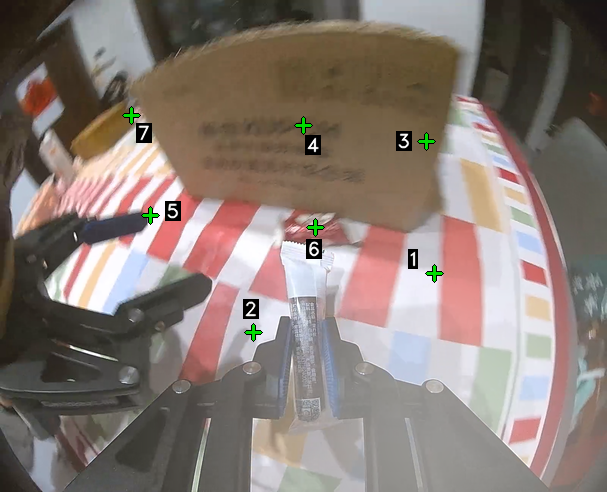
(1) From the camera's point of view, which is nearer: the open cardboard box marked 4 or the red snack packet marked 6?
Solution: the open cardboard box
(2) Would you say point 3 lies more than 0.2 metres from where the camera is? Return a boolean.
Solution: false
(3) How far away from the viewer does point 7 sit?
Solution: 0.449 metres
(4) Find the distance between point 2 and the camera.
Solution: 0.158 metres
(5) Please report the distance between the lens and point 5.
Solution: 0.236 metres
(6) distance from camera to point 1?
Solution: 0.164 metres
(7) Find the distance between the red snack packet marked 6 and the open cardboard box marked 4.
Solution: 0.084 metres
